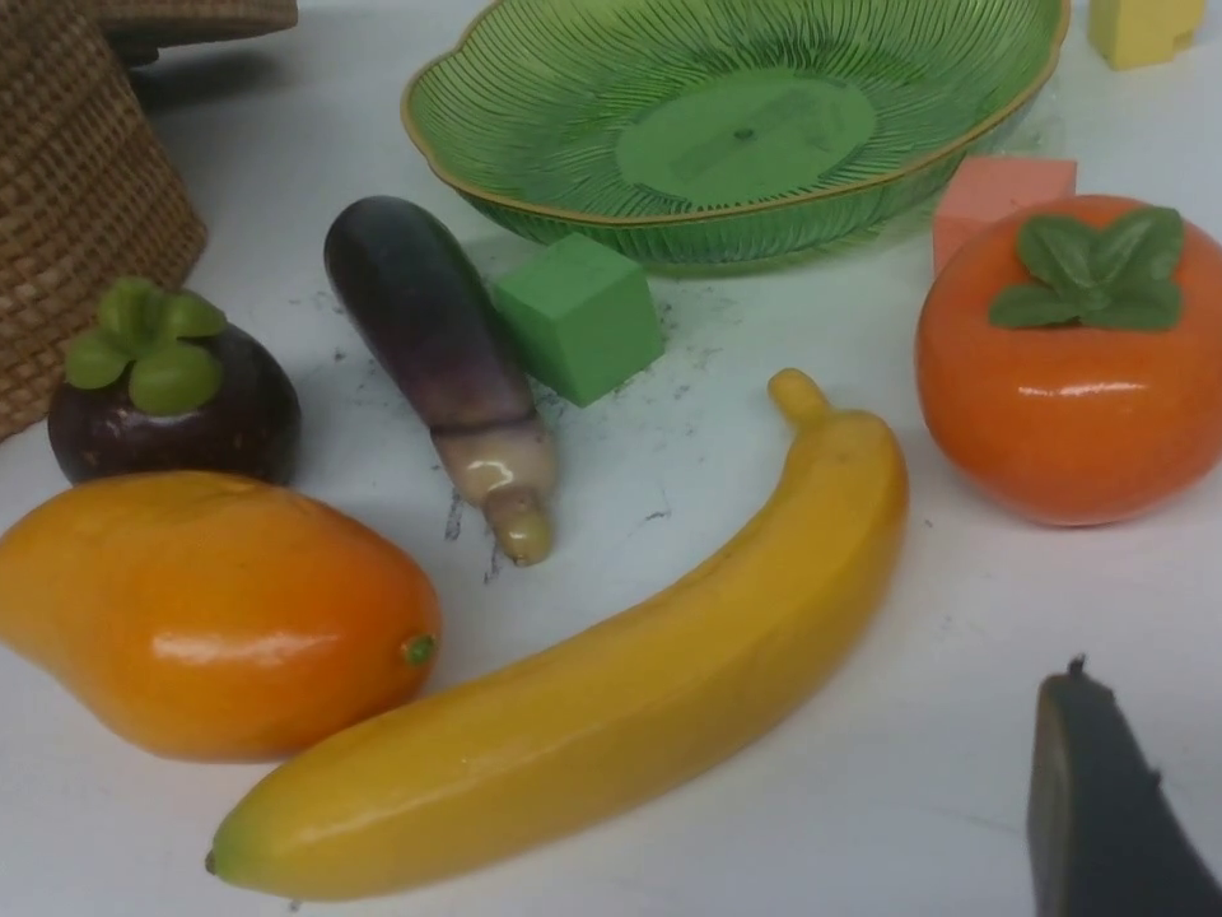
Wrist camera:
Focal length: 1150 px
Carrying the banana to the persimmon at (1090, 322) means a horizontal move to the right in the frame.
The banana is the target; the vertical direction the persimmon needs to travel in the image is down.
